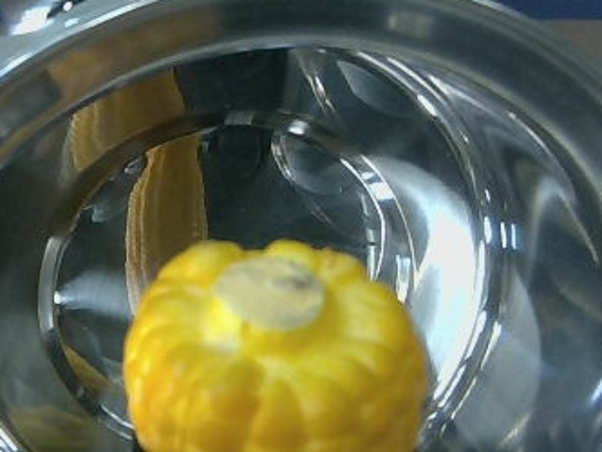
Does the gap between the lens and the spot at pixel <8, 125> exceed 9.4 cm?
a: Yes
b: No
=> a
What depth would a depth sensor at the camera report for the spot at pixel <566, 67>?
a: 34.0 cm
b: 20.3 cm
=> b
Please tell me the depth of the spot at pixel <102, 405> as seen from the camera.
a: 13.5 cm
b: 28.3 cm
=> b
